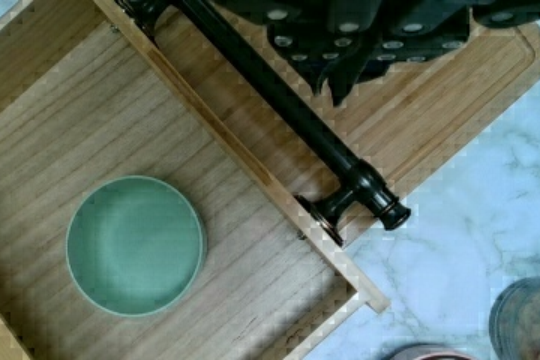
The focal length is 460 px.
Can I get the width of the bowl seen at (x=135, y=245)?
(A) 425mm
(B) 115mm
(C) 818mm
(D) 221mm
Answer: B
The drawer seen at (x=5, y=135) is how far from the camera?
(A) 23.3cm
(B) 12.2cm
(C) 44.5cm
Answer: C
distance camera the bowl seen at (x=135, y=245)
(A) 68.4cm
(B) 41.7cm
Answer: B
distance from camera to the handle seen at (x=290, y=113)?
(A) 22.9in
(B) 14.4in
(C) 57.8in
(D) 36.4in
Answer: B
